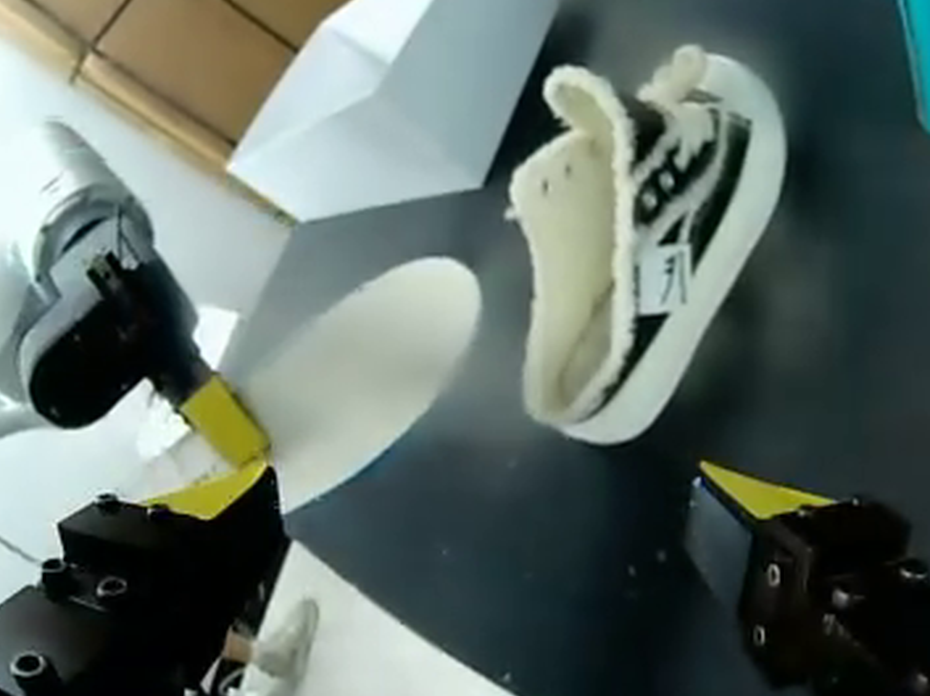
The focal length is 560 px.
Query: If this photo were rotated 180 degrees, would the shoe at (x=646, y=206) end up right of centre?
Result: no
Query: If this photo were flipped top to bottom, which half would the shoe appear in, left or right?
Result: right
